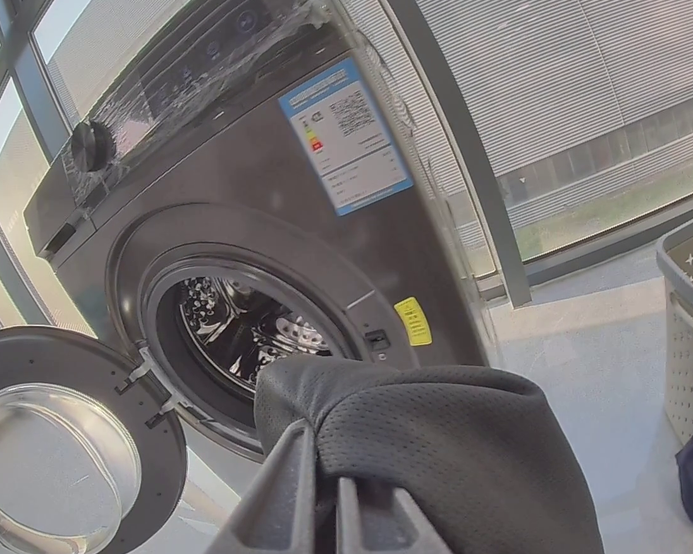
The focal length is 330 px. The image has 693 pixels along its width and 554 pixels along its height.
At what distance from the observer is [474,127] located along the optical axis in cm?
76.5

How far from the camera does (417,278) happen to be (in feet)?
0.940

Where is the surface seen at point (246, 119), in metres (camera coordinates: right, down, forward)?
(-0.083, -0.132, 0.247)

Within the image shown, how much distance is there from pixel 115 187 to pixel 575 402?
0.890 m

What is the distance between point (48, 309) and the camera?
1848 millimetres

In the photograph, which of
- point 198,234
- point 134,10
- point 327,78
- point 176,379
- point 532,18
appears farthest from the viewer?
point 134,10

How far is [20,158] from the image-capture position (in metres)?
1.216

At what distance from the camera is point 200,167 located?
0.278m

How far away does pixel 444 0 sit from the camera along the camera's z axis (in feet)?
2.423

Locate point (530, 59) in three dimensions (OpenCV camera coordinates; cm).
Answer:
(55.3, -61.9, 77.2)

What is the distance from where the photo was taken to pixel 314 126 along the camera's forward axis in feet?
0.789

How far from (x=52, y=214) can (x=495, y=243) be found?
100.1 centimetres

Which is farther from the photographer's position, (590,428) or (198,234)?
(590,428)

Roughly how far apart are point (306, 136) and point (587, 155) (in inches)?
40.83

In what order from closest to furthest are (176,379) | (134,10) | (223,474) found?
(176,379) → (223,474) → (134,10)

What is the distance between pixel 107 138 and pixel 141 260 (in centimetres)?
15.9

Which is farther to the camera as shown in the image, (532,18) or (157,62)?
(532,18)

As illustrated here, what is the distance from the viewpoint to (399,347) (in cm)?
33.3

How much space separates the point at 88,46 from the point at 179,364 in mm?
1480

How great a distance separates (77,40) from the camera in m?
0.933

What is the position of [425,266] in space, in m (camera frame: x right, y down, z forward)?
(0.068, -0.008, 0.280)

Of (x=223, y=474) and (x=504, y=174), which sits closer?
(x=223, y=474)

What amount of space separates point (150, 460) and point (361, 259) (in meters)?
0.496
